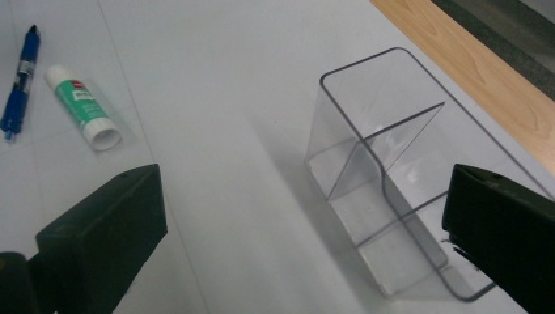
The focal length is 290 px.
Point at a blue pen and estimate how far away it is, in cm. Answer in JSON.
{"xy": [16, 106], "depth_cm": 26.0}
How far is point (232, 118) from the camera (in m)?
0.27
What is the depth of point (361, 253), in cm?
21.4
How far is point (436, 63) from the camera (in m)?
0.33
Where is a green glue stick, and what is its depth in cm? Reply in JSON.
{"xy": [101, 134], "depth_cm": 24.6}
